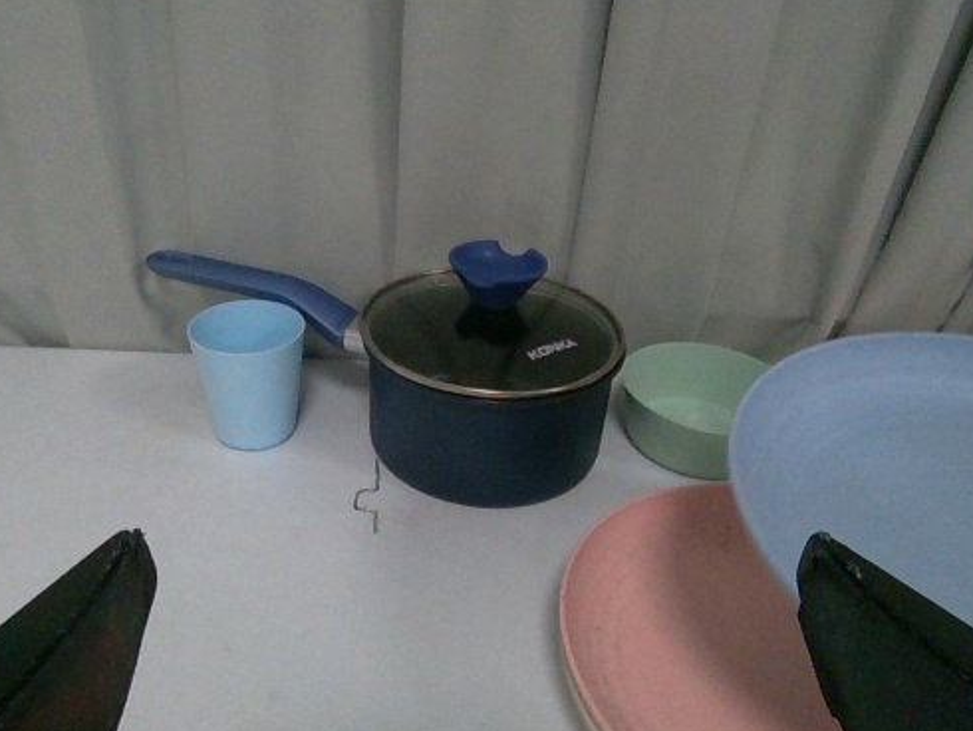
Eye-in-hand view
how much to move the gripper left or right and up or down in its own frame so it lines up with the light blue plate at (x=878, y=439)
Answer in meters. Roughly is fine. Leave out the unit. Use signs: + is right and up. [0.22, -0.14]
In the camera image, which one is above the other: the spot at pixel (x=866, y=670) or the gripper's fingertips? the gripper's fingertips
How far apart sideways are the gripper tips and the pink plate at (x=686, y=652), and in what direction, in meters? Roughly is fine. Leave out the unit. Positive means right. 0.14
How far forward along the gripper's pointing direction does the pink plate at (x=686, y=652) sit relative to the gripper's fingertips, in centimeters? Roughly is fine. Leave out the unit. 19
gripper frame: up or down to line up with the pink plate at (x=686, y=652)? down
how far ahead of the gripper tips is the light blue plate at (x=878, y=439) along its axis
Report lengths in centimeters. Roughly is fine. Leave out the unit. 23
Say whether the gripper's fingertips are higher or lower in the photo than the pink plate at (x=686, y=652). higher
